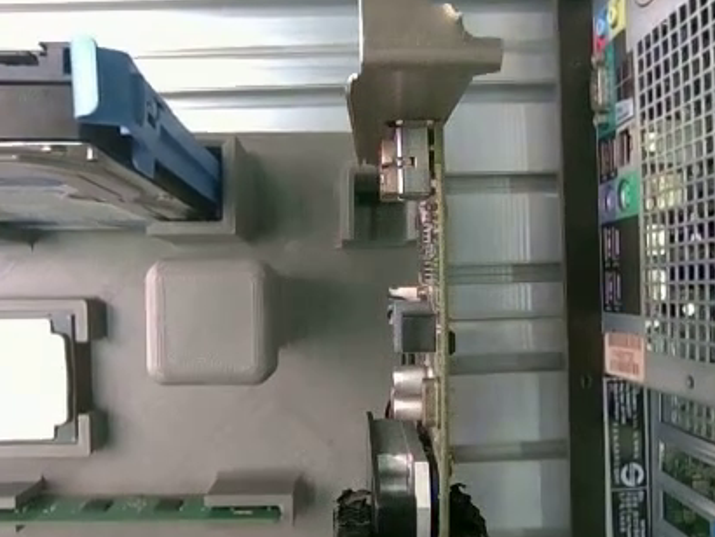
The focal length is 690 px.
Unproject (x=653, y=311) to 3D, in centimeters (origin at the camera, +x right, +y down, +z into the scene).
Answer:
(10.4, 1.5, 23.9)

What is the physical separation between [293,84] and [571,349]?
16.5 cm

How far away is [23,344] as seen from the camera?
278 millimetres

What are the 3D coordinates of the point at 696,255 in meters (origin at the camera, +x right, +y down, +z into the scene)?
(0.104, -0.004, 0.209)

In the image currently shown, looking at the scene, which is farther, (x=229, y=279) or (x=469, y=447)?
(x=469, y=447)

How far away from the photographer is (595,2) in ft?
0.94

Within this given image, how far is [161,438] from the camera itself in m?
0.29

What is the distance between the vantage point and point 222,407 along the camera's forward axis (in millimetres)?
294

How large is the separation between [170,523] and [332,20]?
0.22m

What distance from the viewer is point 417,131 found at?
139 millimetres

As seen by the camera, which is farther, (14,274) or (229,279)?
(14,274)

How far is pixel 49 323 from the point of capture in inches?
11.03

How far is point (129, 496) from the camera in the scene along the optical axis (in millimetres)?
288

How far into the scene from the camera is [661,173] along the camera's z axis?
0.757 feet

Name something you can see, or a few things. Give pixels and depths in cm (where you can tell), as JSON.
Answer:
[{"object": "gpu", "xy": [428, 258]}, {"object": "tray", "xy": [290, 469], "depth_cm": 29.3}]

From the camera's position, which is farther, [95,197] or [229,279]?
[95,197]

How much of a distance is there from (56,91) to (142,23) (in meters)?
0.18

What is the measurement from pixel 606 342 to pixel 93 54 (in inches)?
8.74
